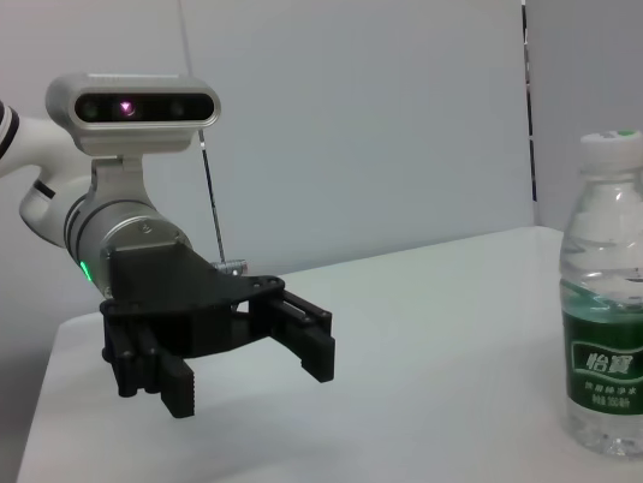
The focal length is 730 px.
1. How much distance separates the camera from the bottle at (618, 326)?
15.4 in
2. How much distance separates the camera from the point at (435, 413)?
19.5 in
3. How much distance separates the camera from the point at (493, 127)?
35.8 in
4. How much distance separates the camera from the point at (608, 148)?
14.8 in
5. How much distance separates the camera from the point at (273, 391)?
22.1 in
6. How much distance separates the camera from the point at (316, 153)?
34.2 in
